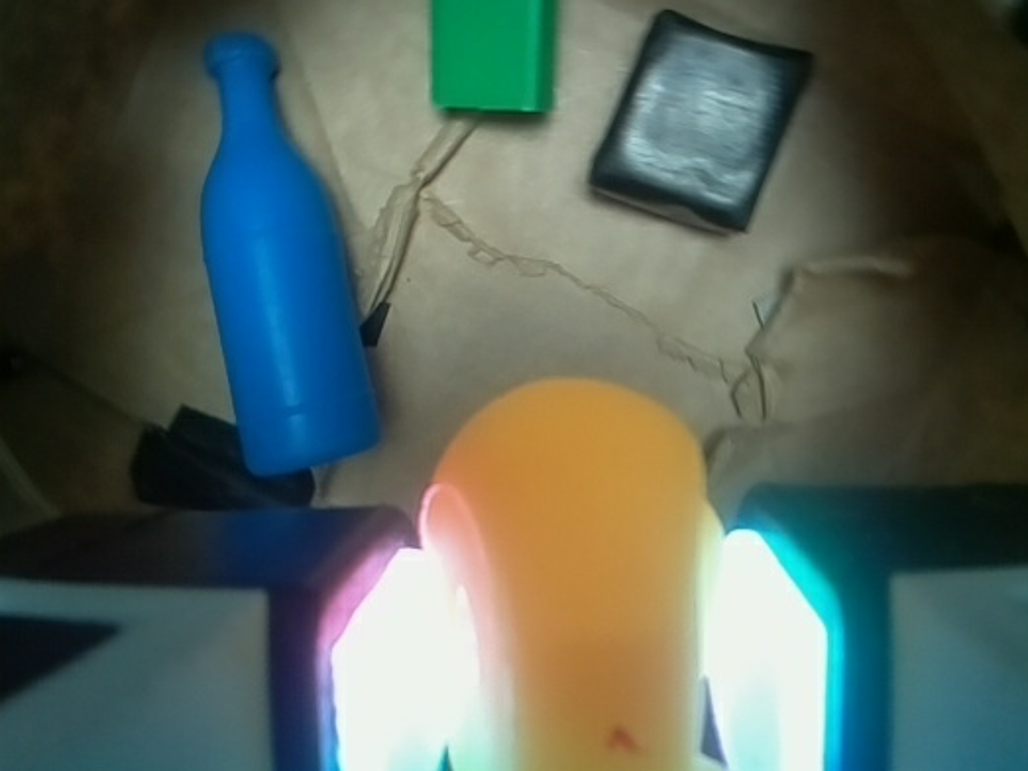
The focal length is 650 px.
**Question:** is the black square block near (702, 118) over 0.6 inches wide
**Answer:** Yes.

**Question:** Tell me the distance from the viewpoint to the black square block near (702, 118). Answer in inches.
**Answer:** 6.1 inches.

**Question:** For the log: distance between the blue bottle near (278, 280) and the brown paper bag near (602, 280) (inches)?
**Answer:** 3.3 inches.

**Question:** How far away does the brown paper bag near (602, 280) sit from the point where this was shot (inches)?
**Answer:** 7.2 inches.

